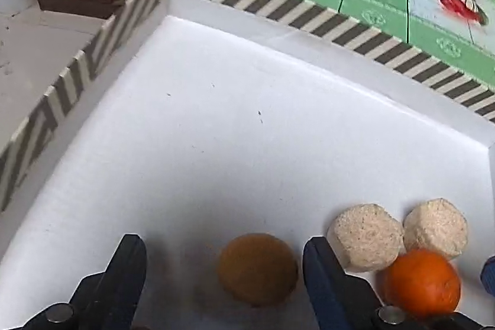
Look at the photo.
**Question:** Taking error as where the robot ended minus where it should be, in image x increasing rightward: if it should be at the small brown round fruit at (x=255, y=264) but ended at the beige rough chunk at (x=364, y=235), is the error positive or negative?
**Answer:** positive

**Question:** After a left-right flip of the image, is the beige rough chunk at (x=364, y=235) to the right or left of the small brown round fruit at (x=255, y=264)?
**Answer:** left

